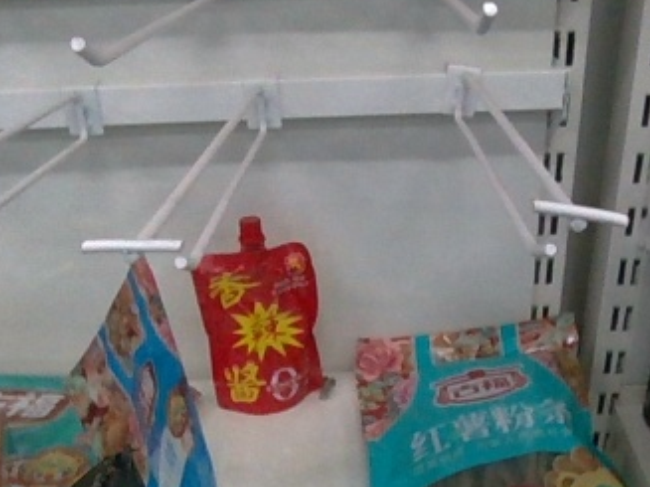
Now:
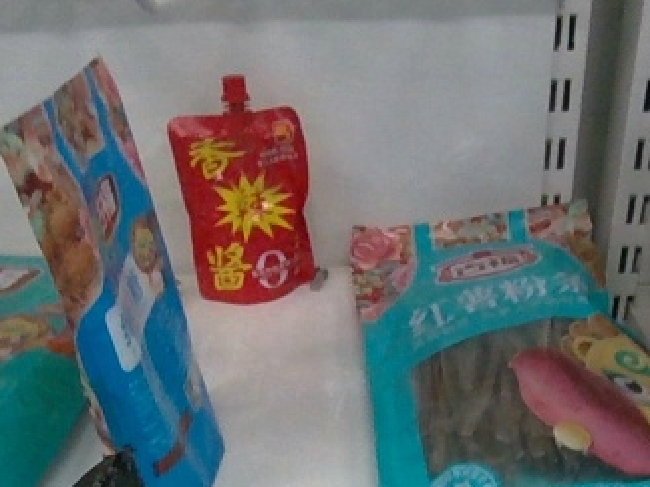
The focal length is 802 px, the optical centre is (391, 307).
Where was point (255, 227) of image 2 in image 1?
[269, 348]
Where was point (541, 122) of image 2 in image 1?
[531, 245]
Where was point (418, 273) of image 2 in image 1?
[418, 390]
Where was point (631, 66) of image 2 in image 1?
[614, 193]
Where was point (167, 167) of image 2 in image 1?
[189, 297]
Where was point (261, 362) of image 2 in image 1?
[275, 479]
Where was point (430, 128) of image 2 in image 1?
[429, 251]
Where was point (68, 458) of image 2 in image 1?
out of view
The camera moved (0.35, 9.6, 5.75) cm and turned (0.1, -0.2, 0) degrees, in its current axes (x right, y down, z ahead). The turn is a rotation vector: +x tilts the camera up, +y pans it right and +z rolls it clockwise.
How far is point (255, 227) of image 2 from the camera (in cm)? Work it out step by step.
In image 1: (269, 348)
Lens distortion: small
Corrected for the turn = (269, 348) rotated by (-0.1, 0.2, 0) degrees = (272, 349)
Disparity in y = 349 - 227 = 122 px
Pixels from centre = 349 - 307 = 42 px
Depth = (focal length × move down - pixels from centre × move ahead) / disparity = (802 × 9.6 - 42 × 5.75) / 122 = (7699.2 - 241.5) / 122 = 7457.7 / 122 = 61.1 cm
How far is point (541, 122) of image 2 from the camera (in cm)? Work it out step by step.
In image 1: (531, 245)
Lens distortion: small
Corrected for the turn = (531, 245) rotated by (-0.1, 0.2, 0) degrees = (534, 246)
Disparity in y = 246 - 122 = 124 px
Pixels from centre = 246 - 307 = -61 px
Depth = (focal length × move down - pixels from centre × move ahead) / disparity = (802 × 9.6 - (-61) × 5.75) / 124 = (7699.2 - (-350.75)) / 124 = 8049.95 / 124 = 64.9 cm
